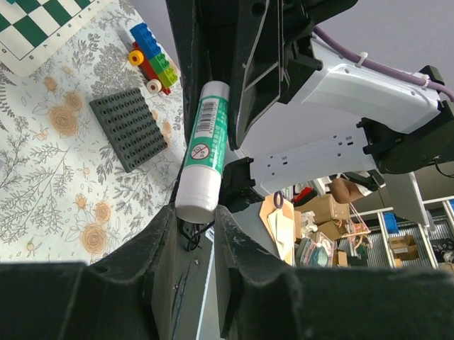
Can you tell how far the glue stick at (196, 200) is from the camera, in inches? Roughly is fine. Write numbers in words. Five inches
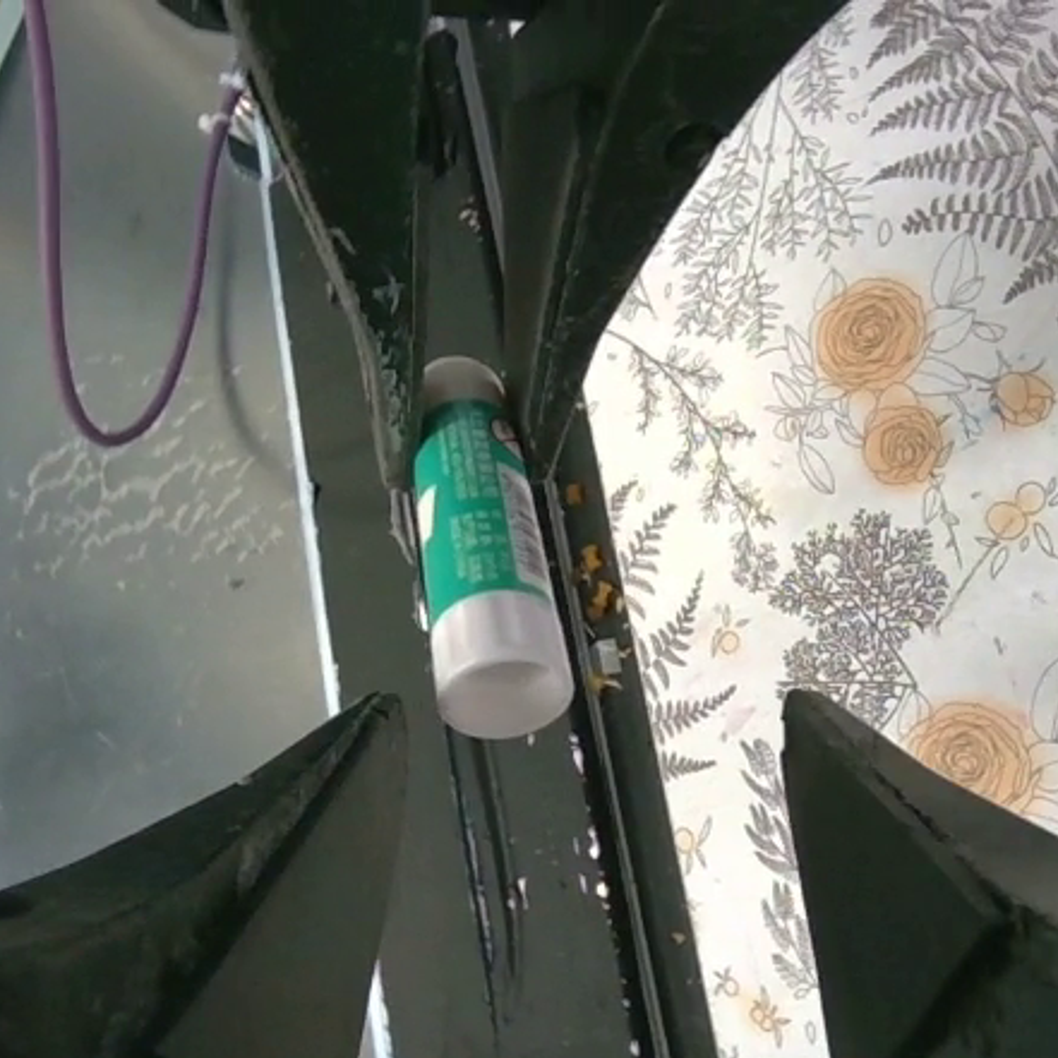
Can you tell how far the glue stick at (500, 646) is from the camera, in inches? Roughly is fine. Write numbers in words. Six inches
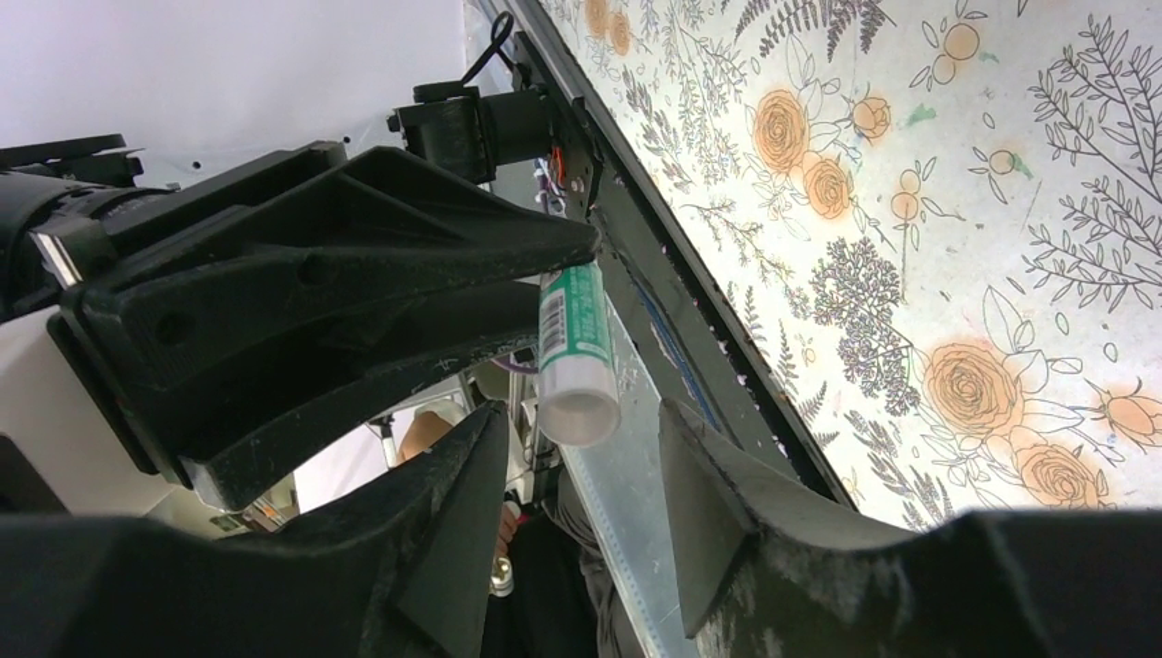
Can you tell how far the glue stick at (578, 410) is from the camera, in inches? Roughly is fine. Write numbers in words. Five inches
